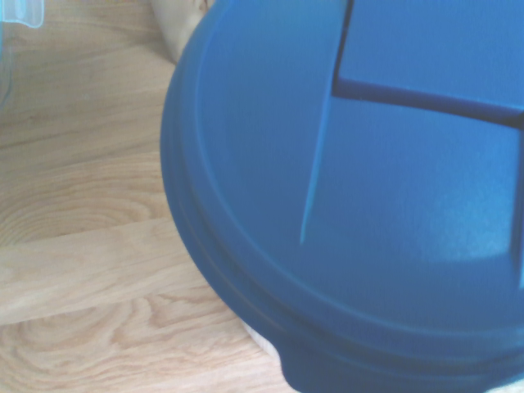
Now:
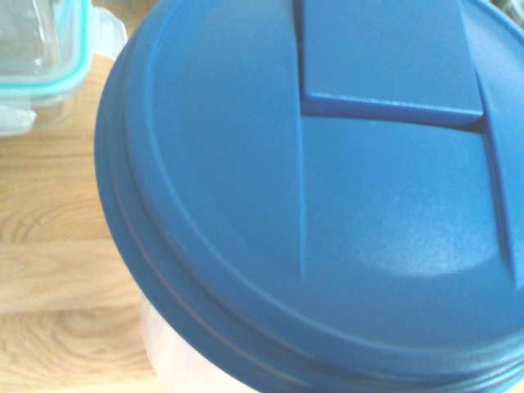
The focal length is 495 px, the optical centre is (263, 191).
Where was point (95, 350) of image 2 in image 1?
[59, 358]
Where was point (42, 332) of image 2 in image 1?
[3, 345]
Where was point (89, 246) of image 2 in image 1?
[44, 244]
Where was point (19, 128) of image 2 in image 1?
out of view
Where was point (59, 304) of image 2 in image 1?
[18, 314]
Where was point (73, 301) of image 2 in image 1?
[32, 308]
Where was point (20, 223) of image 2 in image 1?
out of view
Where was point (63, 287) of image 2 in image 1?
[20, 294]
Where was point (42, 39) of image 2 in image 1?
out of view
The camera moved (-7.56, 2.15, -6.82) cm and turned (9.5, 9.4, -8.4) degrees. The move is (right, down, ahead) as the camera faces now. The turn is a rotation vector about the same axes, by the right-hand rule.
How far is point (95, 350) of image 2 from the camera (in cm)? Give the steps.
Match in image 1: (59, 358)
Lens distortion: small
With the camera's turn undone = (59, 358) rotated by (-9.5, -9.4, 8.4) degrees = (-98, 433)
Disparity in x = -98 − 95 = -193 px
Pixels from centre = -98 − 263 = -361 px
Depth = (focal length × move right − pixels from centre × move ahead) ÷ disparity = (495 × (-7.56) − (-361) × (-6.82)) ÷ (-193) = (-3742.2 − 2462.02) ÷ (-193) = -6204.22 ÷ (-193) = 32.1 cm
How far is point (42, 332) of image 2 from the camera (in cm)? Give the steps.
Match in image 1: (3, 345)
Lens distortion: small
With the camera's turn undone = (3, 345) rotated by (-9.5, -9.4, 8.4) degrees = (-166, 410)
Disparity in x = -166 − 42 = -208 px
Pixels from centre = -166 − 263 = -429 px
Depth = (focal length × move right − pixels from centre × move ahead) ÷ disparity = (495 × (-7.56) − (-429) × (-6.82)) ÷ (-208) = (-3742.2 − 2925.78) ÷ (-208) = -6667.98 ÷ (-208) = 32.1 cm
